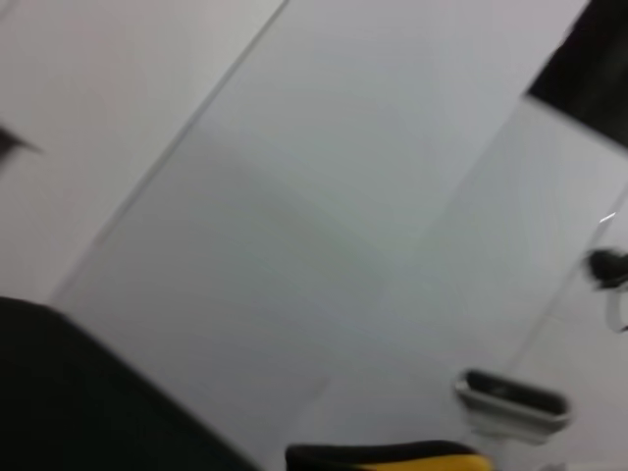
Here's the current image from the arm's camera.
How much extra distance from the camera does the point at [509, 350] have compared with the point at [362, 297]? 0.50 metres
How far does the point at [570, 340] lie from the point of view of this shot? 1.43 metres
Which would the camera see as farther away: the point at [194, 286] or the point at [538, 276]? the point at [538, 276]
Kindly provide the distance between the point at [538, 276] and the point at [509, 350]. 0.20 metres
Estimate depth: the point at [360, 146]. 0.97 metres
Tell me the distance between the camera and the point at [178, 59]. 0.88 metres
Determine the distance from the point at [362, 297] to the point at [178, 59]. 0.45 metres
